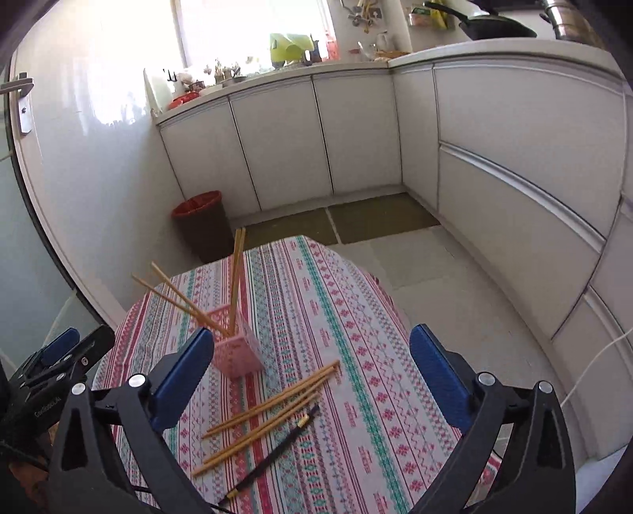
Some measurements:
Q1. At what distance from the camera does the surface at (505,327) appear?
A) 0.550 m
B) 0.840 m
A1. A

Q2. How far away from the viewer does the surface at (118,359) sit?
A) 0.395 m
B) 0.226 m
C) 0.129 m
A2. A

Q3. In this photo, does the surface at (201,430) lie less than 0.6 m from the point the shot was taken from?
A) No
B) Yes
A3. B

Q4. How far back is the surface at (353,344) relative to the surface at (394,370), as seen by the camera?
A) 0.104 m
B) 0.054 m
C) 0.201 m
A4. B

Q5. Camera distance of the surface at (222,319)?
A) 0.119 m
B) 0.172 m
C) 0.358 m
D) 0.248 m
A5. C

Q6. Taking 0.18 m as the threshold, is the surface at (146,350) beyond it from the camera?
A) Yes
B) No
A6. A

